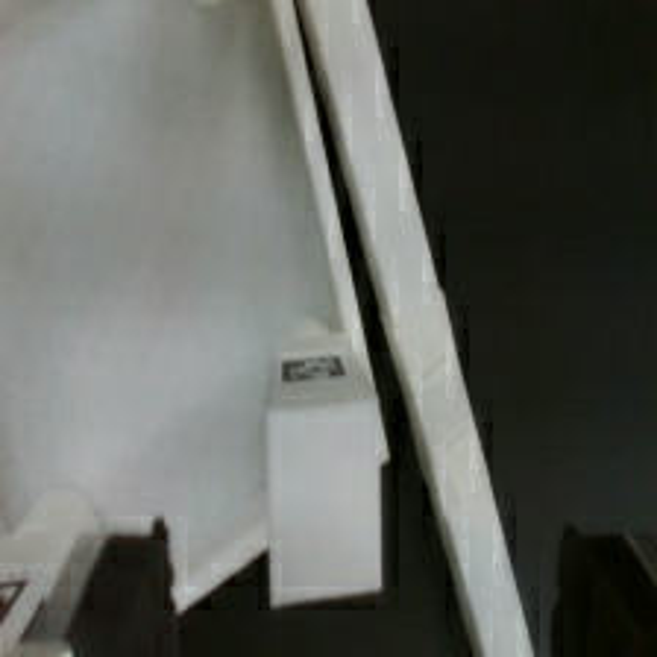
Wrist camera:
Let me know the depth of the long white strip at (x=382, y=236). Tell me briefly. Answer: 183 millimeters from the camera.
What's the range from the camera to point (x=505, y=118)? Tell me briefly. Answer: That's 214 millimeters.
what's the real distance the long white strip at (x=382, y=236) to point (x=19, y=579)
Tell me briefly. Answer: About 144 millimeters, straight-line.
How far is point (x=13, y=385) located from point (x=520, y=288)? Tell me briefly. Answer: Roughly 228 millimeters.
